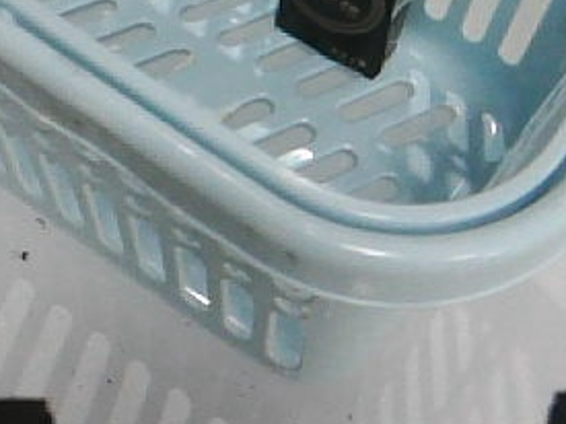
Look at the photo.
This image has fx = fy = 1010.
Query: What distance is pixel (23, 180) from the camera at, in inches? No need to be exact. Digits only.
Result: 15
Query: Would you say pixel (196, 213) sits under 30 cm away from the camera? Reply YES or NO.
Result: YES.
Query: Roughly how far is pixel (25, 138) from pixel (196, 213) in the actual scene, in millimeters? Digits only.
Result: 123
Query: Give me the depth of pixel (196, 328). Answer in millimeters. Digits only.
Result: 397
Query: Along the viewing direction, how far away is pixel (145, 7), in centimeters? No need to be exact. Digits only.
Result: 46
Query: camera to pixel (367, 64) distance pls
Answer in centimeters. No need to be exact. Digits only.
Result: 45
